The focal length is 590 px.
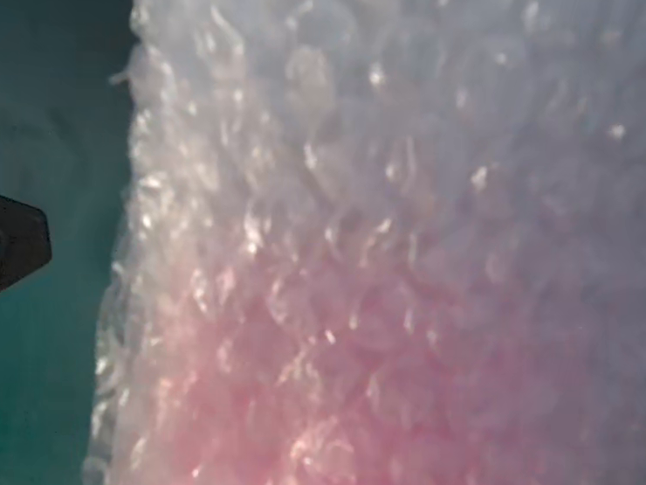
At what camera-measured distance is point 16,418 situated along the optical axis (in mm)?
259

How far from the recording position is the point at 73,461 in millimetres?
242

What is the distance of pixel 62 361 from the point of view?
0.24 meters

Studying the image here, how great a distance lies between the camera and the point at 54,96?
0.23 metres

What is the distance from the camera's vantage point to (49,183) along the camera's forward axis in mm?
239

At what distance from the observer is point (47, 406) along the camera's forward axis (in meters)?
0.25

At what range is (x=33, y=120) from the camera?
0.24m

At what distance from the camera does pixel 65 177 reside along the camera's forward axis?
234 millimetres
